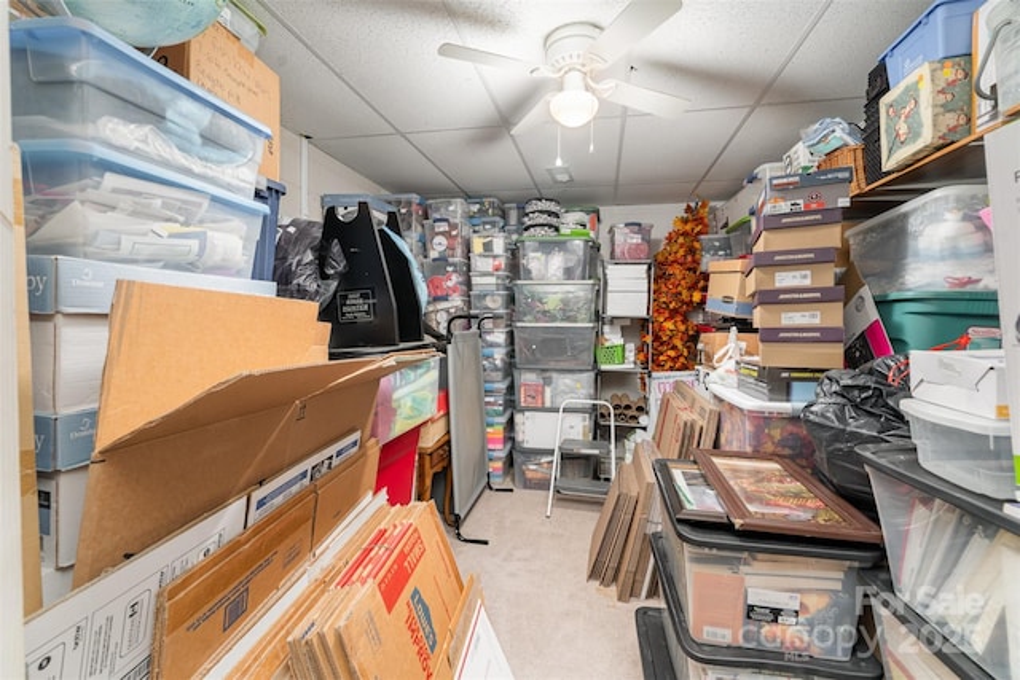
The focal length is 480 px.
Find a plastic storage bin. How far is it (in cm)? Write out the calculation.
Position in the image: (128, 104)
Endpoints: (13, 53), (258, 161)
Span in the image = sqrt((258 - 13)^2 + (161 - 53)^2) = 268 px
Real span: about 51.6 cm
Depth = focal length * real span / span in the image = 480 * 51.6 / 268 = 92.4 cm
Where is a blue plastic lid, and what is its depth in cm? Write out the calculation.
Position in the image: (125, 51)
Endpoints: (19, 19), (271, 131)
Span in the image = sqrt((271 - 19)^2 + (131 - 19)^2) = 276 px
Real span: about 48.4 cm
Depth = focal length * real span / span in the image = 480 * 48.4 / 276 = 84.2 cm
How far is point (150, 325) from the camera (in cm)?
85.9
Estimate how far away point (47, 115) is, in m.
0.864
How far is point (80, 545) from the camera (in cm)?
78.6
